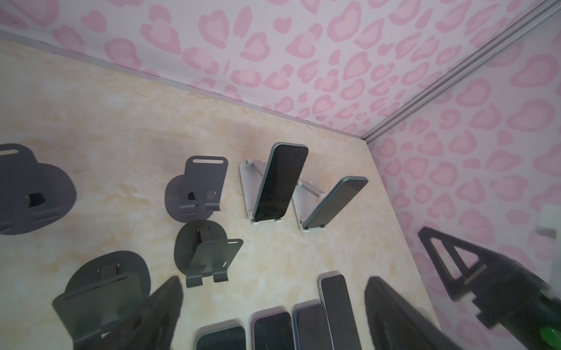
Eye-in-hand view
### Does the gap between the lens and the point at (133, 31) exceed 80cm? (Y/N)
N

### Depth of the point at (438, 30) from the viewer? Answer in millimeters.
I'd estimate 474mm.

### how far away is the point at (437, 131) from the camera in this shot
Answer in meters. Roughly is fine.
The camera is 0.64m from the point at (437, 131).

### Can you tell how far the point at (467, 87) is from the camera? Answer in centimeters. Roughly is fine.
About 58cm from the camera.

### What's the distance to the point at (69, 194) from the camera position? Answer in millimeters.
Roughly 257mm from the viewpoint.

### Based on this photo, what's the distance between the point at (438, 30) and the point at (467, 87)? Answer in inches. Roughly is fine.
~8in

